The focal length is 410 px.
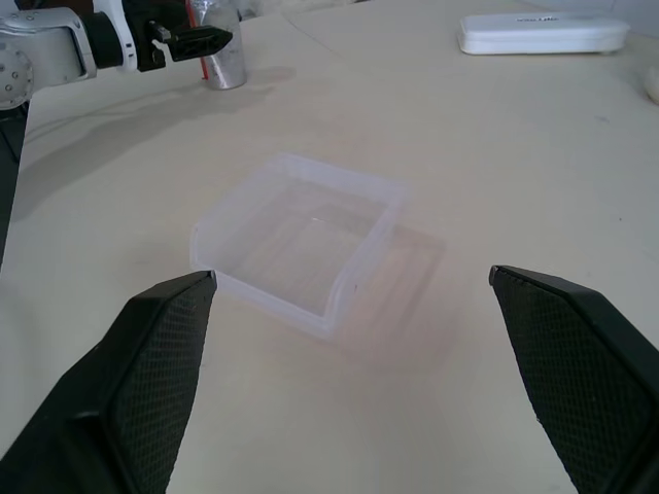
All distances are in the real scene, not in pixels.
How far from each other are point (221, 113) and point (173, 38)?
8.4 centimetres

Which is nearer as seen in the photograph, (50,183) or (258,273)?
(258,273)

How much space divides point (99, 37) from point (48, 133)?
135mm

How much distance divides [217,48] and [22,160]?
0.739ft

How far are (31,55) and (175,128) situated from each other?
0.130m

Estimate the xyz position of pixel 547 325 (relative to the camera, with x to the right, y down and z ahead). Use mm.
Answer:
(44, 16, 78)

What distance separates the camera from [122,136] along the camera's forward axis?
1.378ft

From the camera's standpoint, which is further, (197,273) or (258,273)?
(258,273)

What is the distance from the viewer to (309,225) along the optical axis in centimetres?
29.9

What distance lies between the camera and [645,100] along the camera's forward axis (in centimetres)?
39.7

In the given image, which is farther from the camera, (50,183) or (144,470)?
(50,183)

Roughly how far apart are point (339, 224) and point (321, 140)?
11.7 cm

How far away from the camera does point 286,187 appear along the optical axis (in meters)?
0.330

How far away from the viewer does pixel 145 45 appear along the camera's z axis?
1.262 ft

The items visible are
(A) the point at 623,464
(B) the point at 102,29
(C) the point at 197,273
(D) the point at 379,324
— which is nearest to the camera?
(A) the point at 623,464

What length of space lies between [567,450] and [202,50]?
438 millimetres

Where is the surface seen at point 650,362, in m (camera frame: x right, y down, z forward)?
(0.049, 0.017, 0.059)

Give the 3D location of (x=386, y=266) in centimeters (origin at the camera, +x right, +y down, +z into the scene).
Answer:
(4.2, 1.3, 26.5)

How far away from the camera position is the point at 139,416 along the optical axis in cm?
6.2

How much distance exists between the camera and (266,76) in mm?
501

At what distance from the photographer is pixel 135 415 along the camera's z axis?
60mm

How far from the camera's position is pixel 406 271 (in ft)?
0.856

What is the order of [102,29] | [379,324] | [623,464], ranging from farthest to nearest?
[102,29], [379,324], [623,464]
